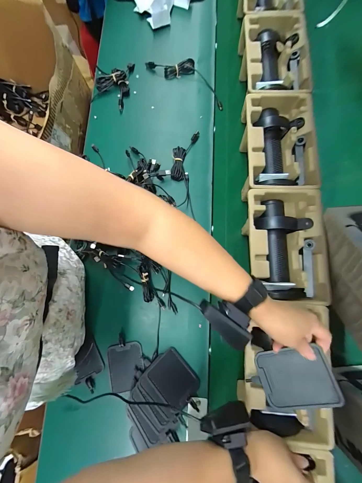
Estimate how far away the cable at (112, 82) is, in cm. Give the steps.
Edges: (120, 69), (120, 112)
Physical size ≈ 12.1 cm
Size in pixels = 112 - 69 = 43 px
Focal length ≈ 200 px
Depth = focal length × physical size / size in pixels = 200 × 12.1 / 43 = 56.3 cm
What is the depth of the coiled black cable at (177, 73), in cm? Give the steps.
Edges: (145, 62), (222, 106)
Physical size ≈ 25.4 cm
Size in pixels = √((222 - 145)² + (106 - 62)²) = 89 px
Depth = focal length × physical size / size in pixels = 200 × 25.4 / 89 = 57.1 cm
